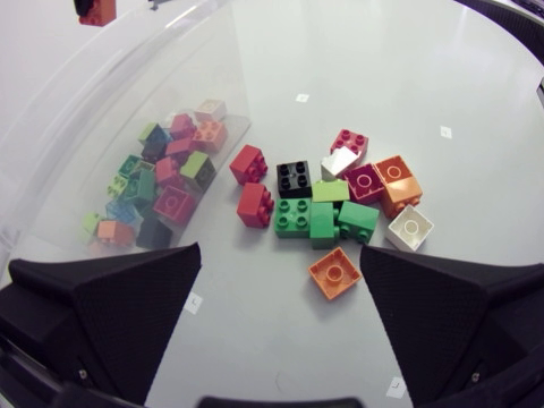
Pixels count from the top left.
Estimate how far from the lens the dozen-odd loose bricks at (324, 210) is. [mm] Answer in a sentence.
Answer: Its depth is about 210 mm.
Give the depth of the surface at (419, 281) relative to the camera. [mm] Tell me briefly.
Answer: Around 63 mm.
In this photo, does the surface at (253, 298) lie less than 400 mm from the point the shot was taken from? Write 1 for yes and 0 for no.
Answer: 1
